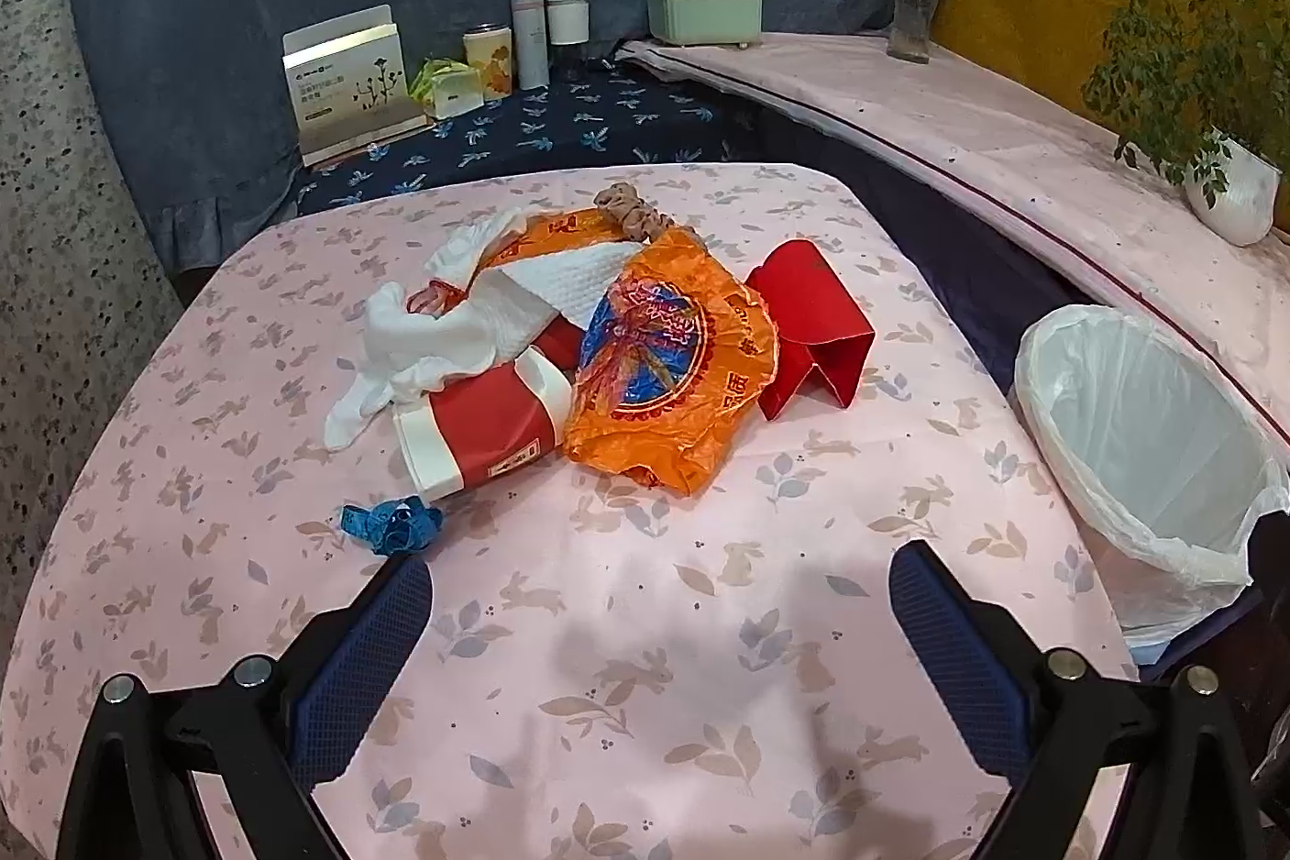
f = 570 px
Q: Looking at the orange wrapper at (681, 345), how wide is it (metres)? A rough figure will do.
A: Roughly 0.08 meters.
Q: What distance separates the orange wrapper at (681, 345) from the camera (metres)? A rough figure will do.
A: Roughly 0.27 meters.
